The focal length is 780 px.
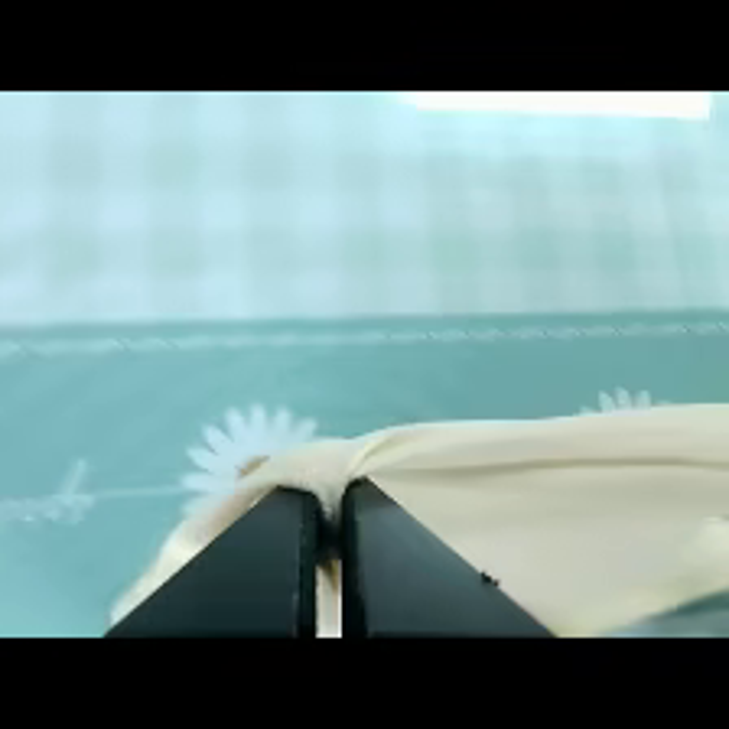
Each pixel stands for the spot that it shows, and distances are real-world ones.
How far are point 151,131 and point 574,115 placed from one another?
380mm

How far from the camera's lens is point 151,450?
0.560 meters

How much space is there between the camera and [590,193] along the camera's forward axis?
27.49 inches

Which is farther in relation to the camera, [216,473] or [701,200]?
[701,200]

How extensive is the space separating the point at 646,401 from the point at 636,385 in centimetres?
1.6

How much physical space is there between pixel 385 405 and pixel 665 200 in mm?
338

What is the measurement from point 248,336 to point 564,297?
272mm

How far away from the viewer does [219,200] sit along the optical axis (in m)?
0.623

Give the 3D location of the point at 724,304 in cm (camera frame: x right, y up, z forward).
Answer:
(34.3, 6.5, 69.8)

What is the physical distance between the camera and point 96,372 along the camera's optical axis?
56.6cm

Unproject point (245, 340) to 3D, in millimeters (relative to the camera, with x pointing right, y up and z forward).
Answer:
(-72, 28, 595)

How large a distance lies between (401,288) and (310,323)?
0.083 meters

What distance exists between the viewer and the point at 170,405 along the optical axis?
57.1cm

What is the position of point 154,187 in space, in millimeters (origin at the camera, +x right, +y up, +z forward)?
(-146, 150, 614)

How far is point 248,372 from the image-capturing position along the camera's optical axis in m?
0.587

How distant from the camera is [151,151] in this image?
622mm

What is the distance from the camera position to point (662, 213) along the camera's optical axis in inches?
27.91

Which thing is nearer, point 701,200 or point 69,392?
point 69,392

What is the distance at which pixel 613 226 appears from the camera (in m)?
0.694

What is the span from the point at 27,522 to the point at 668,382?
520mm
